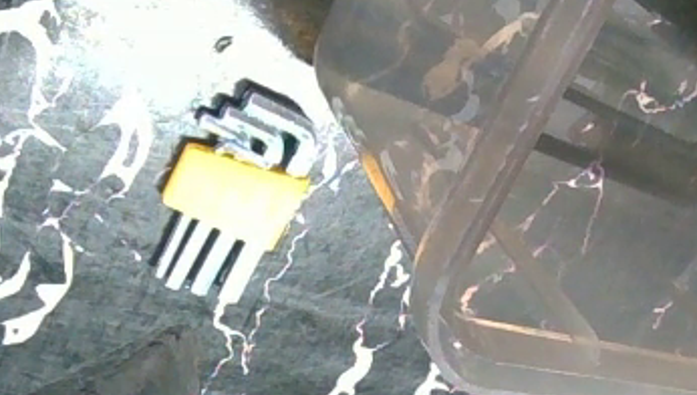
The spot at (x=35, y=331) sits 240 millimetres from the camera.
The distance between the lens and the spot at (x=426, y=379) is 307 millimetres.
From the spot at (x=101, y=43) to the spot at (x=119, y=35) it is 4 millimetres.
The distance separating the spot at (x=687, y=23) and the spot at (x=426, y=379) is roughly 150 millimetres.
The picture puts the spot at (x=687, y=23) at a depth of 267 millimetres.
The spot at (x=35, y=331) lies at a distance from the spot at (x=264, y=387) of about 73 millimetres.
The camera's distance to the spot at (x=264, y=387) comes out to 281 millimetres.
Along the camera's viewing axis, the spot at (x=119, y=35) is 209 millimetres out.
